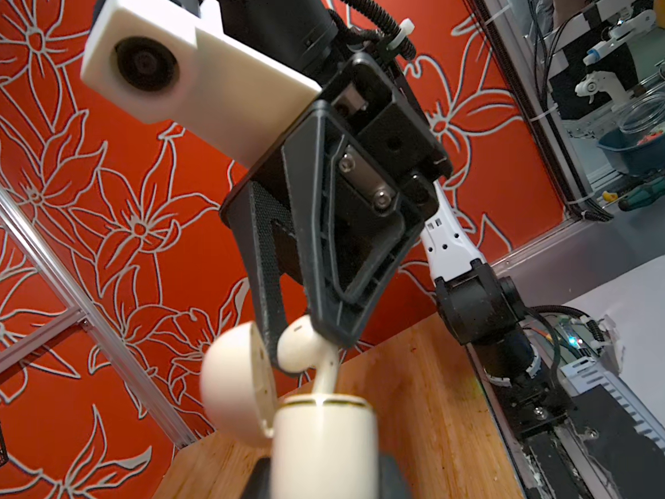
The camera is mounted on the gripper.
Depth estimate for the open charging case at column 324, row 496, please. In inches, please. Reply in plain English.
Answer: The distance from the camera to the open charging case at column 324, row 496 is 2.6 inches.
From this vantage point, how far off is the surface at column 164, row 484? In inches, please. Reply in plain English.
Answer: Relative to the camera, the surface at column 164, row 484 sits at a depth of 31.7 inches.
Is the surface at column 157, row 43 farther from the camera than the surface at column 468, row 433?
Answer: no
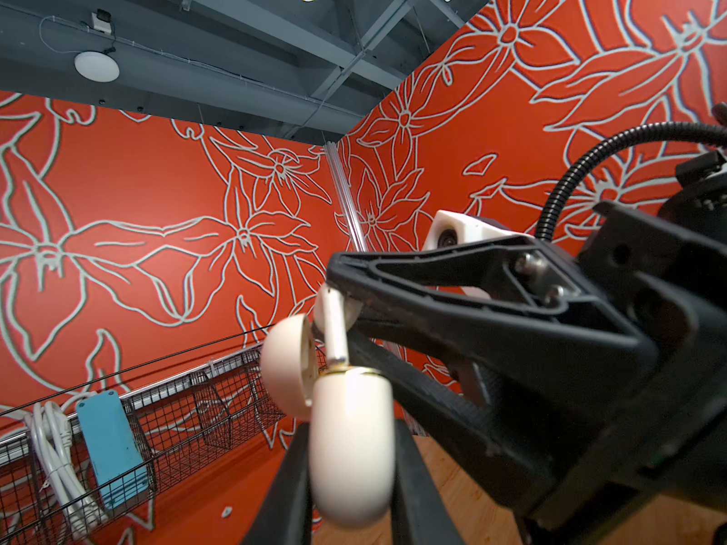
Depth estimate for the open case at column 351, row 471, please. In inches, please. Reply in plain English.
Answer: The distance from the camera to the open case at column 351, row 471 is 2.7 inches.
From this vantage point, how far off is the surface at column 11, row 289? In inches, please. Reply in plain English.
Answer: Relative to the camera, the surface at column 11, row 289 sits at a depth of 17.9 inches.
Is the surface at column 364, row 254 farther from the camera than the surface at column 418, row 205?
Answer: no
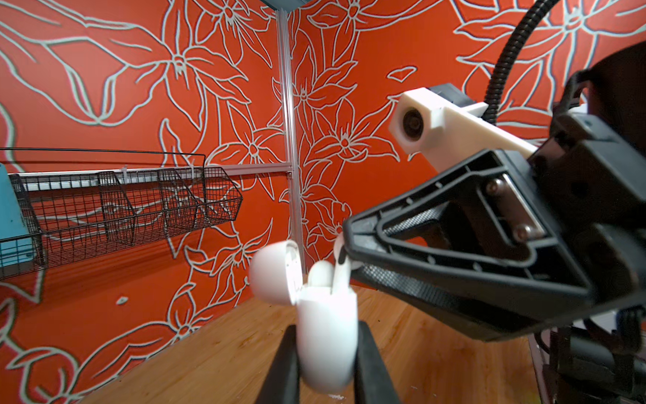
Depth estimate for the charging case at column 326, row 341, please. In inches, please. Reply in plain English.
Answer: The distance from the camera to the charging case at column 326, row 341 is 2.9 inches.
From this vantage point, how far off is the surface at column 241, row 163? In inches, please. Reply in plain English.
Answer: Relative to the camera, the surface at column 241, row 163 sits at a depth of 31.6 inches.
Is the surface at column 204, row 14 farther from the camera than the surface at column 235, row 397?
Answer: yes
